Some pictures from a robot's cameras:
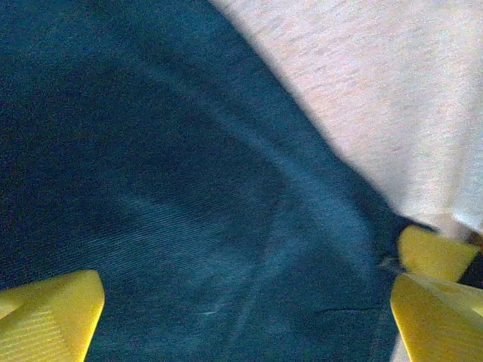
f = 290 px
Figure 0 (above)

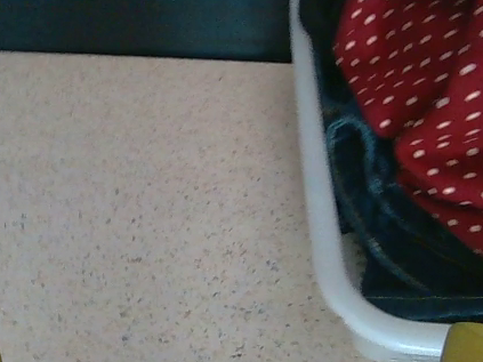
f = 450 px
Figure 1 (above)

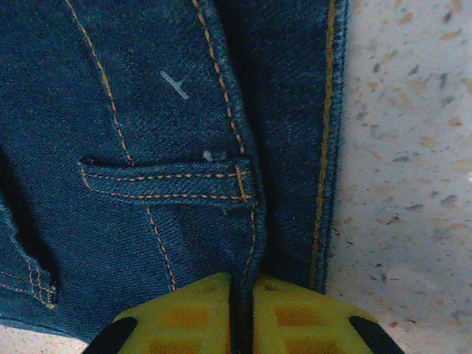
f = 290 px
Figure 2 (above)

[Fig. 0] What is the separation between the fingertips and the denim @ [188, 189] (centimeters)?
Approx. 7 centimeters.

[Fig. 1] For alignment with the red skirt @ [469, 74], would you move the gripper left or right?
Right.

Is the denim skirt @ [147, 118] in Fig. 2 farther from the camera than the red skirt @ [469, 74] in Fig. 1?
No.

